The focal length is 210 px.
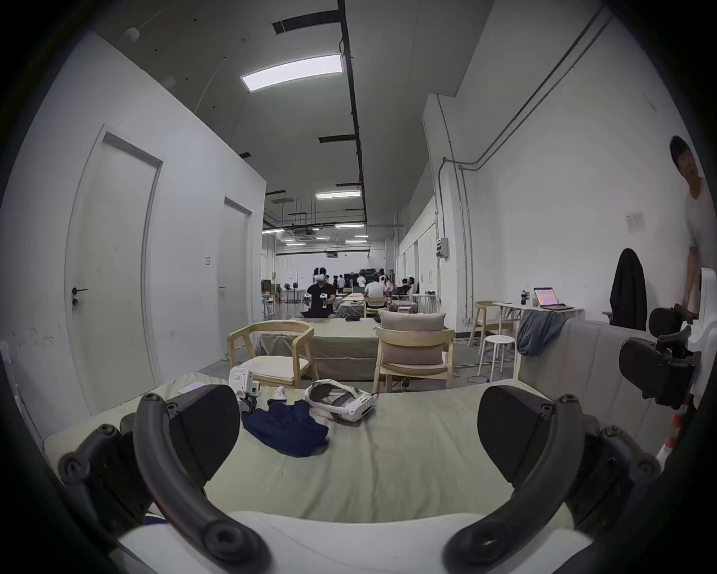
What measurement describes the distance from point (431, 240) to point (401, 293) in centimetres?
234.8

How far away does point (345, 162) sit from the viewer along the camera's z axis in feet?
21.57

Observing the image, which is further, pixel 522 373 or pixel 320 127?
pixel 320 127

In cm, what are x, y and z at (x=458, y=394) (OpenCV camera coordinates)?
(47.5, 50.9, 86.5)

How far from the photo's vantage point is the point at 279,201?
8.93 meters

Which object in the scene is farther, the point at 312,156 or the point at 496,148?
the point at 312,156

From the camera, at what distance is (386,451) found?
1.754 ft

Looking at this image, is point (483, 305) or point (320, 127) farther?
point (320, 127)

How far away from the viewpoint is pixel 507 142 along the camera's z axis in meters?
2.19

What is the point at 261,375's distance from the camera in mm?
1164

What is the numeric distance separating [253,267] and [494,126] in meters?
4.76

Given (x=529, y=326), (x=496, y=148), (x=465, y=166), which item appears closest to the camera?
(x=529, y=326)

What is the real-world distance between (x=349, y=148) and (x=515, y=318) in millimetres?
6375

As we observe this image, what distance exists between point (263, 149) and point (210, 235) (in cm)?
480.5

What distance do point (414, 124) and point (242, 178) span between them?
4.57m

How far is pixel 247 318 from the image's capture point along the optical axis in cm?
322.1

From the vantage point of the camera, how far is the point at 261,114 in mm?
3706

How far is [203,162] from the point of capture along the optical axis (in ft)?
6.04

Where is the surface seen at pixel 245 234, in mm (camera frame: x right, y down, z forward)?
(-1897, -888, 3174)

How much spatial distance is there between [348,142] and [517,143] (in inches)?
191.59

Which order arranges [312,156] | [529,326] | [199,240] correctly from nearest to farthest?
1. [529,326]
2. [199,240]
3. [312,156]

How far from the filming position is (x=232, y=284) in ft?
9.22

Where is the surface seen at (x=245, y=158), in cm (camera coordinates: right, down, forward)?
(-369.0, -424.0, 548.4)
